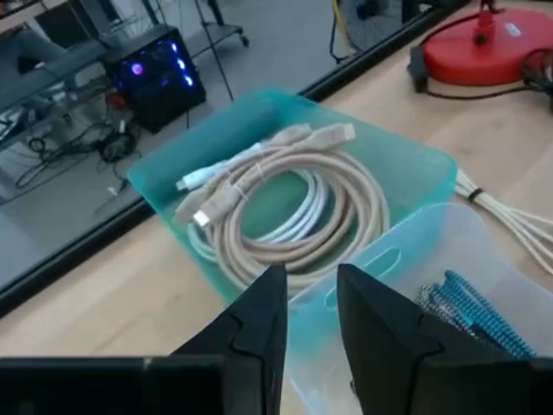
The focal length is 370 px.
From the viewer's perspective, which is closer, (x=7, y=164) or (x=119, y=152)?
(x=119, y=152)

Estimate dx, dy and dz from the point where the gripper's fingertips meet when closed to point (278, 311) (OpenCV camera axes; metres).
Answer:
(-0.009, 0.001, -0.034)

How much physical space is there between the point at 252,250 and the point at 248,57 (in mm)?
2922

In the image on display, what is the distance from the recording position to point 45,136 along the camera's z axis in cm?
276.1

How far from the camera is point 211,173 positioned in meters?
0.40

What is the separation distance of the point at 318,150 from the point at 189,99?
7.956ft

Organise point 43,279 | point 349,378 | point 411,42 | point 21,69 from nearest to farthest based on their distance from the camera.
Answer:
point 349,378 → point 43,279 → point 411,42 → point 21,69

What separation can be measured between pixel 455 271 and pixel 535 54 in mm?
287

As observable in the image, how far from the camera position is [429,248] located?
268 mm

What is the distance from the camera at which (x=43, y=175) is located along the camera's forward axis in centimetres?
251.1

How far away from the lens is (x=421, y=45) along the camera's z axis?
47.6cm

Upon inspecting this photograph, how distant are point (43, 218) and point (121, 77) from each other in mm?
951

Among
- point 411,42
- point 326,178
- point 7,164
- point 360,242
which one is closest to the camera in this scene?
point 360,242

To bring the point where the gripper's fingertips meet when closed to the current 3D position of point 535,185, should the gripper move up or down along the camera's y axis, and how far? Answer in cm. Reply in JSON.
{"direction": "up", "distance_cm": 3.9}

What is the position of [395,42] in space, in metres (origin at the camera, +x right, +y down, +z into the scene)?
(0.170, -0.235, 0.532)

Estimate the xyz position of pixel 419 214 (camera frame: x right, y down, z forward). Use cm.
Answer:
(8.7, 0.5, 22.7)

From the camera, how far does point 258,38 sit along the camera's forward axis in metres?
3.17

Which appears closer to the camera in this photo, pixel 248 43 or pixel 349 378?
pixel 349 378

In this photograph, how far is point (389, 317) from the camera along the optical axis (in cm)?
7.2

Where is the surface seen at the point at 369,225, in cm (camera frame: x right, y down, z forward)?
(7.3, 1.4, 29.4)

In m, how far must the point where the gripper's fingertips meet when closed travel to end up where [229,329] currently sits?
0.05

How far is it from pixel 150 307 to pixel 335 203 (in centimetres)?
19.0

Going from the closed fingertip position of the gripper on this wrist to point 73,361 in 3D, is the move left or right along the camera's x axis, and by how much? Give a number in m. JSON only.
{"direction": "left", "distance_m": 0.029}

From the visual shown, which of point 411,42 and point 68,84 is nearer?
point 411,42

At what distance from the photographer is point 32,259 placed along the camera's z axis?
189.7cm

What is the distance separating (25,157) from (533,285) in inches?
129.48

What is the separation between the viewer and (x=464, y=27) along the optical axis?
0.47 m
